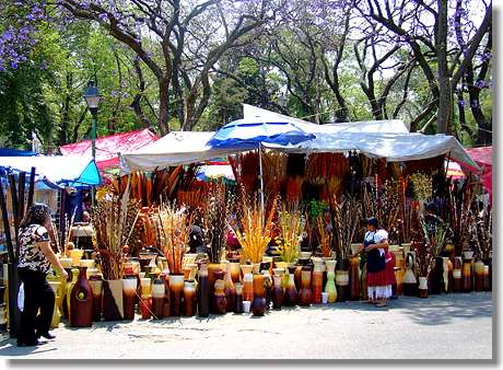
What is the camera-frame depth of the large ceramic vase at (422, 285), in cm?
728.5
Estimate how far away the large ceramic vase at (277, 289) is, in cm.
656.8
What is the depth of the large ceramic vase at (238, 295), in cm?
642.8
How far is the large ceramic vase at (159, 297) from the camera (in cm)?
618.8
